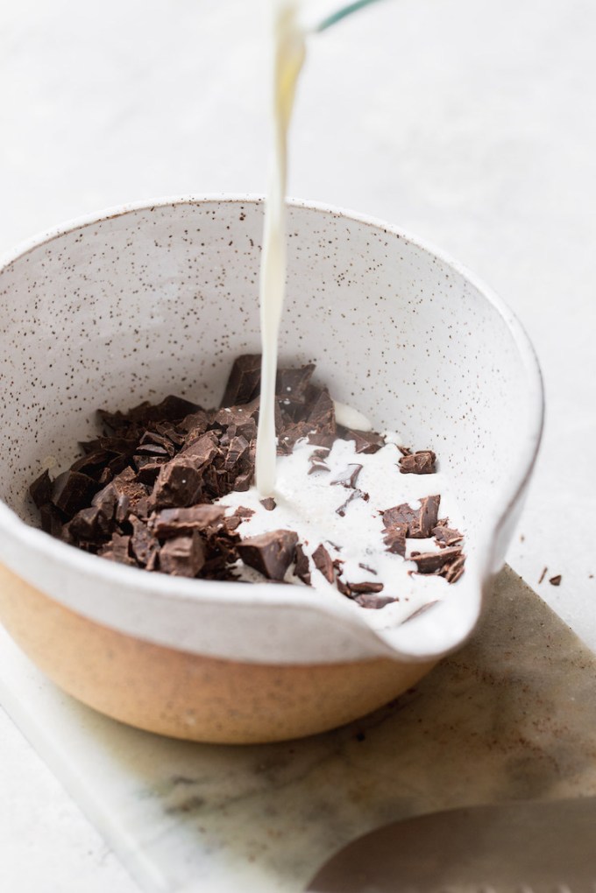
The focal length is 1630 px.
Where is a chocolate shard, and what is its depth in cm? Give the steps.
Position in the image: (185, 520)
Edges: (149, 527), (224, 511)
Apparent size = √((224 − 149)² + (527 − 511)²) = 77 px
True size ≈ 2.4 cm
Depth = focal length × true size ÷ apparent size = 1630 × 2.4 ÷ 77 = 50.8 cm
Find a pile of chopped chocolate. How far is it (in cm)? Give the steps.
Position in the image: (213, 461)
Edges: (38, 480), (438, 501)
Apparent size = √((438 − 38)² + (501 − 480)²) = 401 px
True size ≈ 13.6 cm
Depth = focal length × true size ÷ apparent size = 1630 × 13.6 ÷ 401 = 55.3 cm
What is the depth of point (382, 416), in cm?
60.7
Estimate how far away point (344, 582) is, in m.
0.524
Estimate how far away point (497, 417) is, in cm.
53.9
